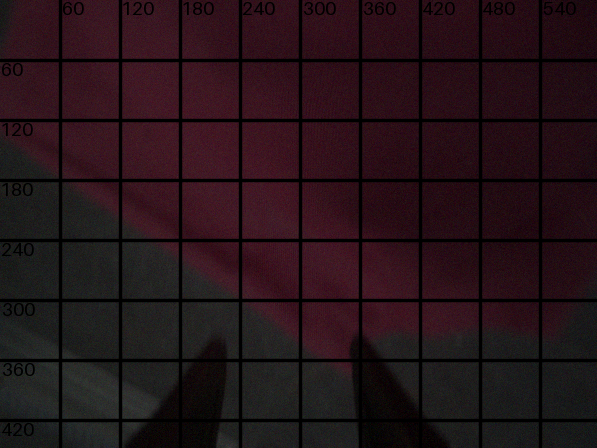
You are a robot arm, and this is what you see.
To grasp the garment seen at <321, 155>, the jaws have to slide right.
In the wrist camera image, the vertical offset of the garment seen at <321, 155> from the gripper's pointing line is 58 mm up.
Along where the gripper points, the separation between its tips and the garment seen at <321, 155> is 64 mm.
